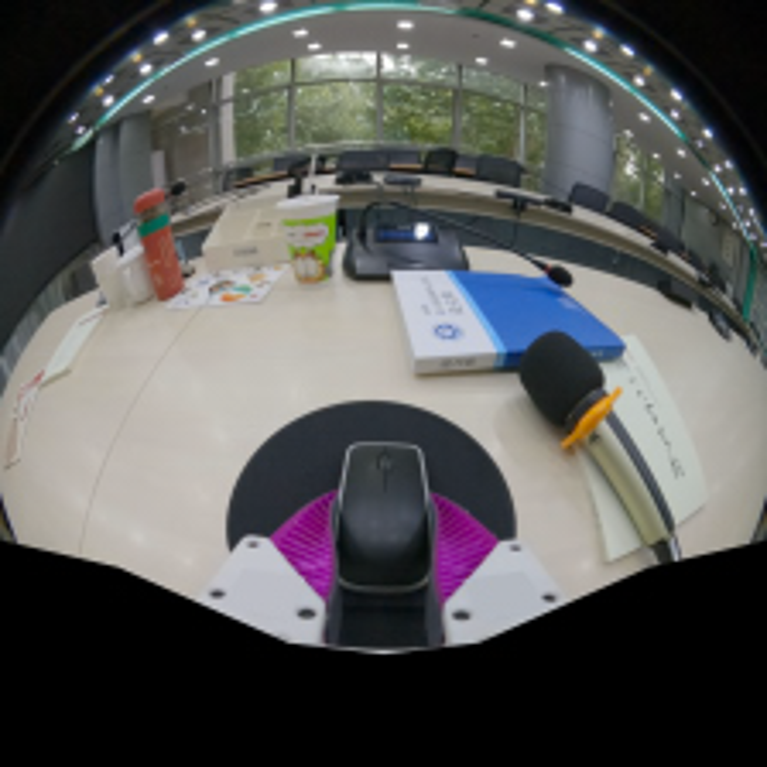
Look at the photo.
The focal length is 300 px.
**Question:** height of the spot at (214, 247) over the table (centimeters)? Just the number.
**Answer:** 5

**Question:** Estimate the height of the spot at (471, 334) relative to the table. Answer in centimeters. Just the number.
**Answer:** 3

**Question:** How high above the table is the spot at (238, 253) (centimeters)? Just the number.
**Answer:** 3

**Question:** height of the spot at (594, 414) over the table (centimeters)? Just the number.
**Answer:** 6

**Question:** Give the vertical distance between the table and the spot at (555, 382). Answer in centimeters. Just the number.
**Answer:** 5

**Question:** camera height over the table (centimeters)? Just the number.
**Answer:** 21

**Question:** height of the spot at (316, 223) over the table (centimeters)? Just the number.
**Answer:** 10

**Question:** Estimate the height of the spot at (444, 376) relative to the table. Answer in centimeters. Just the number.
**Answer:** 0

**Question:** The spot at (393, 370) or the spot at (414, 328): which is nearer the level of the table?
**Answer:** spot at (393, 370)

